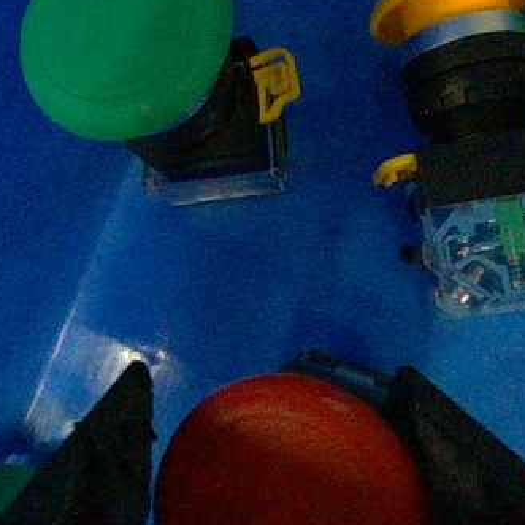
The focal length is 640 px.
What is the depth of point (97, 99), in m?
0.101
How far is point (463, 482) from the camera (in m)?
0.075
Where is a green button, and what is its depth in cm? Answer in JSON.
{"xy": [127, 30], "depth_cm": 10.3}
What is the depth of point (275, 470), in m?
0.081
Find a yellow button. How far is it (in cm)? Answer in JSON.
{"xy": [459, 3], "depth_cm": 13.6}
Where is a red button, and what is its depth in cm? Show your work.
Position in the image: (292, 503)
Opposite edges: (157, 493), (424, 493)
Size in the image = 424 - 157 = 267 px
True size: about 3.5 cm
Depth = focal length * true size / size in the image = 640 * 3.5 / 267 = 8.4 cm
